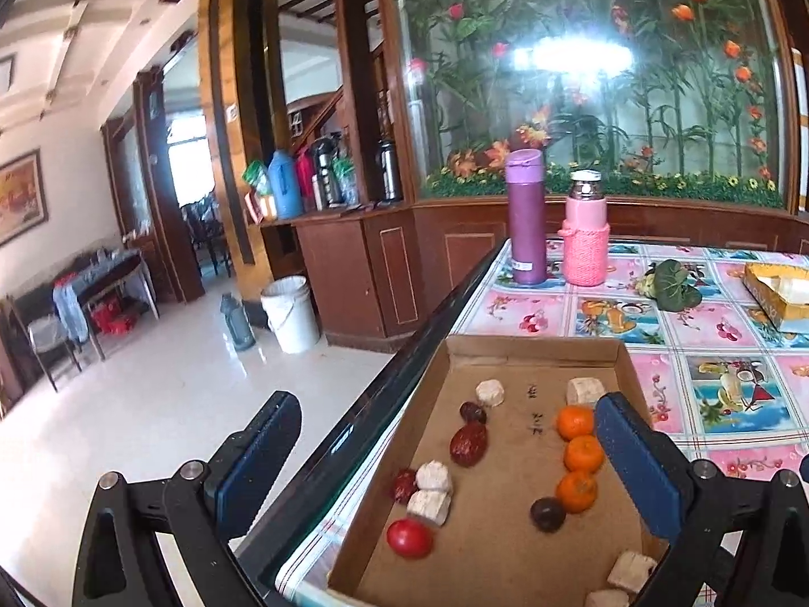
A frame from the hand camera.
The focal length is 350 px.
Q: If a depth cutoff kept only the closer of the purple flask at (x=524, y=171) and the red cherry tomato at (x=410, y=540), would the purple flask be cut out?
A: yes
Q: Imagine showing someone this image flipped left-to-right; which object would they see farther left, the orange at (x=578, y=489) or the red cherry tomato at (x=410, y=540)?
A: the orange
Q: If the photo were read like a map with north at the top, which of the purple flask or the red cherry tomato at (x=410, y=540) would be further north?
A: the purple flask
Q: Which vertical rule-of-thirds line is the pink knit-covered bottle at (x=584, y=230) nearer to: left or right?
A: right
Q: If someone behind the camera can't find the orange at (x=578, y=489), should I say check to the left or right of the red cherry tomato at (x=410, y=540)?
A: right
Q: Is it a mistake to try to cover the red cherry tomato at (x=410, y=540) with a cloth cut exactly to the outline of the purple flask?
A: no
